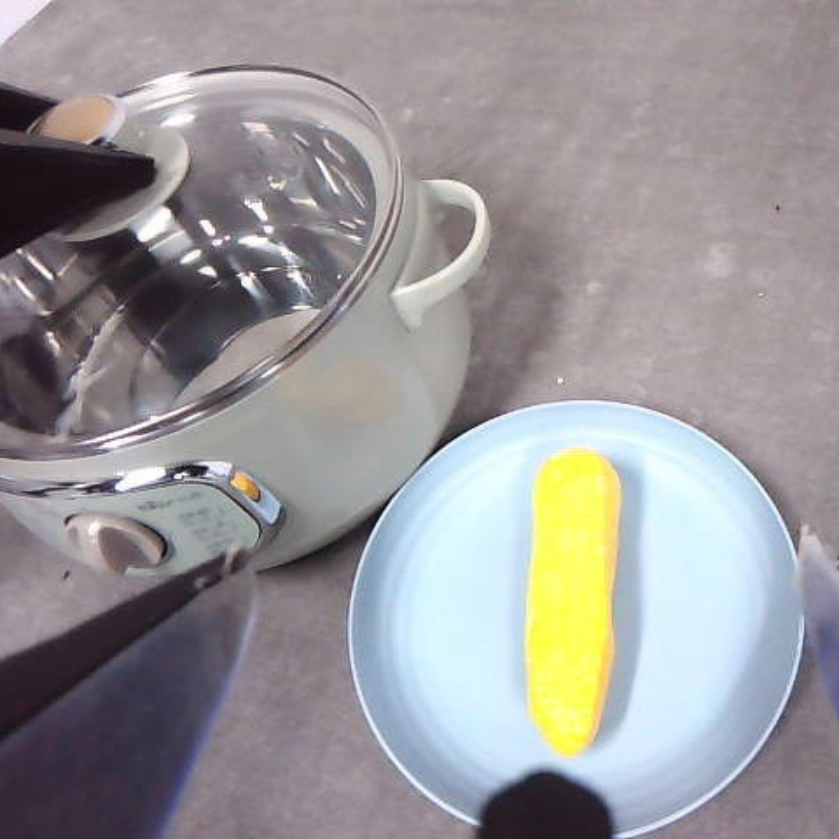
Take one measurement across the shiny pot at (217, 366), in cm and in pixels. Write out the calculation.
Actual size ≈ 23.8 cm
Edges: (64, 551), (376, 117)
Size in the image = √((376 - 64)² + (551 - 117)²) = 535 px
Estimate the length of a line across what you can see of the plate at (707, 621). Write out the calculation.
Actual size ≈ 17.2 cm
Edges: (562, 770), (595, 403)
Size in the image = √((595 - 562)² + (770 - 403)²) = 368 px
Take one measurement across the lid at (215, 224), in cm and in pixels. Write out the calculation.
Actual size ≈ 21.9 cm
Edges: (19, 457), (335, 83)
Size in the image = √((335 - 19)² + (457 - 83)²) = 490 px
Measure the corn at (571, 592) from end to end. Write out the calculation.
Actual size ≈ 13.1 cm
Edges: (564, 754), (578, 450)
Size in the image = √((578 - 564)² + (754 - 450)²) = 304 px
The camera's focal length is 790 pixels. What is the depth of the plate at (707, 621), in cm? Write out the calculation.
Distance = focal length · actual size / size in the image = 790 · 17.2 / 368 = 36.9 cm
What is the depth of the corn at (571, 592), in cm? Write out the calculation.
Distance = focal length · actual size / size in the image = 790 · 13.1 / 304 = 34.0 cm
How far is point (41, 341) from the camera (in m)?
0.40
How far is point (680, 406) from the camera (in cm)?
42.2
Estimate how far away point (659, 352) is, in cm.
44.4
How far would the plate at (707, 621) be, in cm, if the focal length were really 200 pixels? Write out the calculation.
Distance = focal length · actual size / size in the image = 200 · 17.2 / 368 = 9.3 cm
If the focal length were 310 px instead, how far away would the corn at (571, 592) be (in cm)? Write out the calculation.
Distance = focal length · actual size / size in the image = 310 · 13.1 / 304 = 13.4 cm
